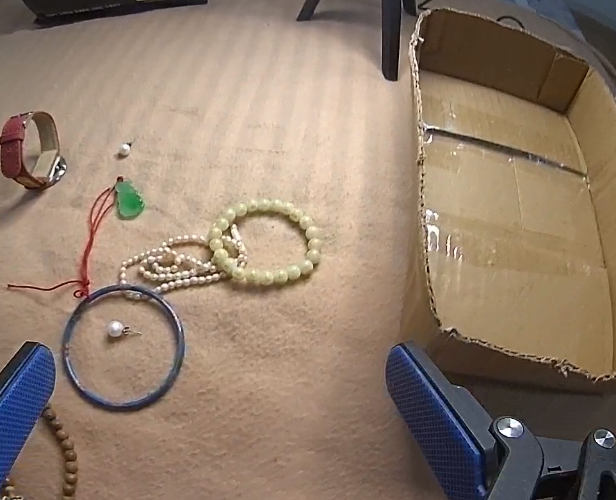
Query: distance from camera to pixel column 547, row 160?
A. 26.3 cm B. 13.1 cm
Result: A. 26.3 cm
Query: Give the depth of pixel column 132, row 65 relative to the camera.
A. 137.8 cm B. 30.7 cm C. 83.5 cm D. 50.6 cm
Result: B. 30.7 cm
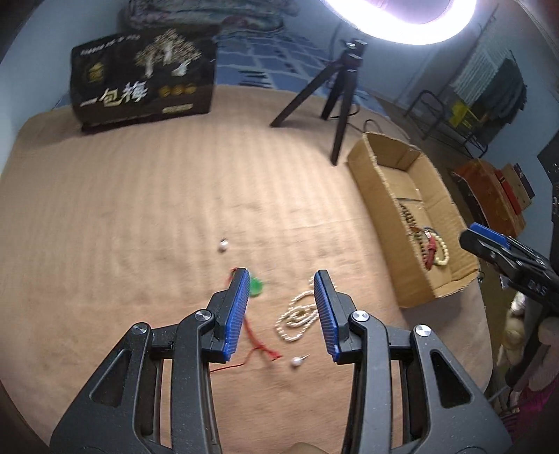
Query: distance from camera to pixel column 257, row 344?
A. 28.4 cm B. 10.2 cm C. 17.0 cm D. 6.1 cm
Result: C. 17.0 cm
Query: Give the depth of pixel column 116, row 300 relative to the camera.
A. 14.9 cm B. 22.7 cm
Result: A. 14.9 cm
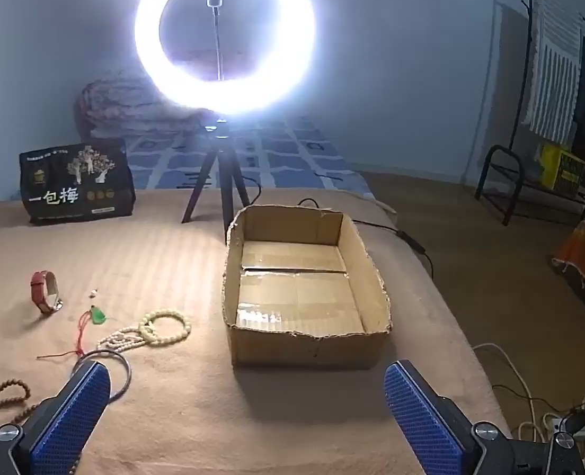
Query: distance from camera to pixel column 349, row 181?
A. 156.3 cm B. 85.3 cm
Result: B. 85.3 cm
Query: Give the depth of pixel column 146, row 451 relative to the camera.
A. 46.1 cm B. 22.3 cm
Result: B. 22.3 cm
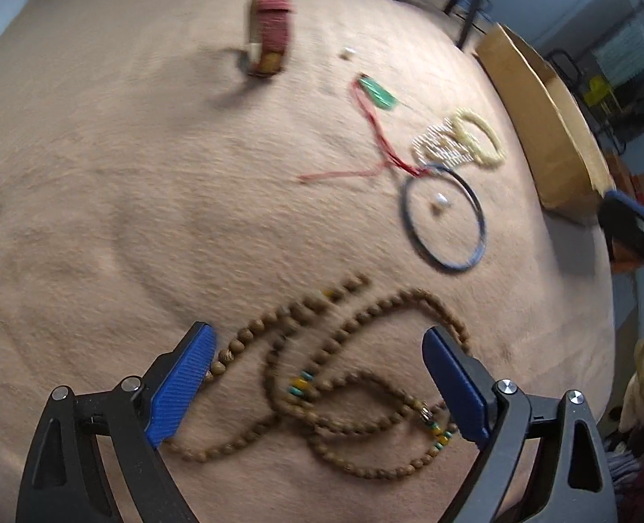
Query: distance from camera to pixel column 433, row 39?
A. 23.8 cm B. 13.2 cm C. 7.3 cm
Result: A. 23.8 cm
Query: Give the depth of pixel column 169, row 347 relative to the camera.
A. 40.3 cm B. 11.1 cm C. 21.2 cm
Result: B. 11.1 cm
